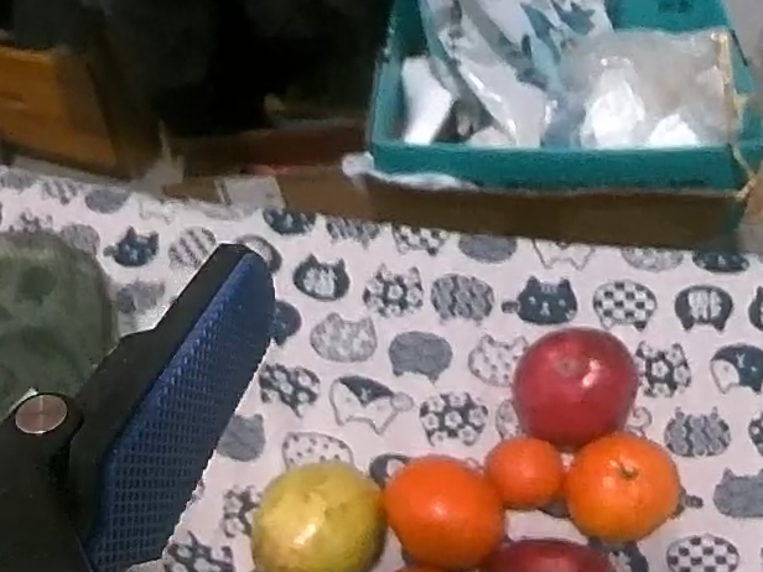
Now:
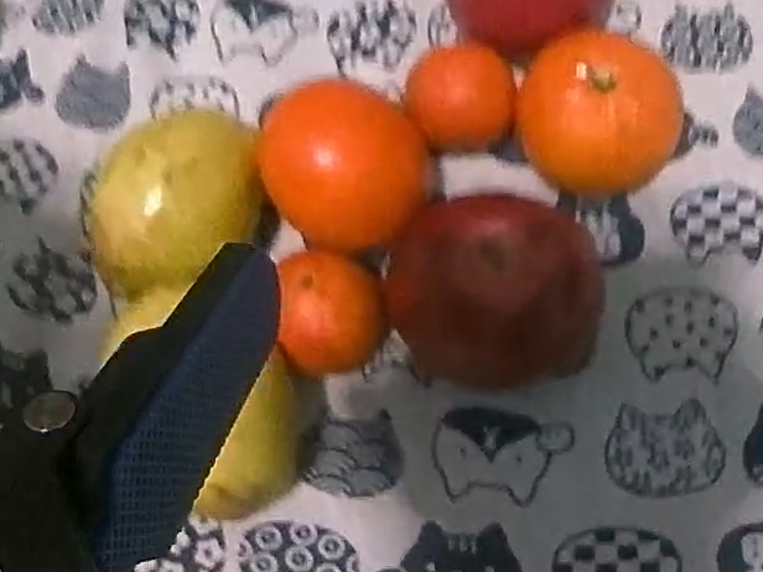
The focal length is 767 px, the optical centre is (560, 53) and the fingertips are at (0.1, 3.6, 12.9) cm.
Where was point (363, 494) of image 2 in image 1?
out of view
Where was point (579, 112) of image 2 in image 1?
[611, 491]
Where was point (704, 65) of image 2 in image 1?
[694, 452]
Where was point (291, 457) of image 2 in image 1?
out of view
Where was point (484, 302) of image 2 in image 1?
out of view
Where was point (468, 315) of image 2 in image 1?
out of view
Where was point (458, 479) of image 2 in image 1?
out of view
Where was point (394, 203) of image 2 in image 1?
[483, 542]
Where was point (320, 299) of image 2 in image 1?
out of view
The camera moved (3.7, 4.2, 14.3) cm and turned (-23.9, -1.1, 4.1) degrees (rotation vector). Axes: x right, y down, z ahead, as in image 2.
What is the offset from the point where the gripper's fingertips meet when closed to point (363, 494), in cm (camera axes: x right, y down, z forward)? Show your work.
Match in image 1: out of view, so can't triangulate
Depth: about 22.5 cm
Right of the camera: about -6.8 cm
Down from the camera: about 15.1 cm
Offset = (right, down, depth) - fingertips = (-6.8, 15.1, 22.5) - (0.1, 3.6, 12.9) = (-6.9, 11.5, 9.6) cm
Between the fingers? no
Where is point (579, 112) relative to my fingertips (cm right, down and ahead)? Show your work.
Match in image 1: (611, 491)
Lens distortion: too large to triangulate
Depth: about 26.6 cm
Right of the camera = (x - centre x) * depth / focal length = (579 - 560) * 26.6 / 767 = 0.7 cm
Down from the camera = (y - centre y) * depth / focal length = (112 - 53) * 26.6 / 767 = 2.0 cm
Offset = (right, down, depth) - fingertips = (0.7, 2.0, 26.6) - (0.1, 3.6, 12.9) = (0.6, -1.6, 13.7) cm
Between the fingers? no
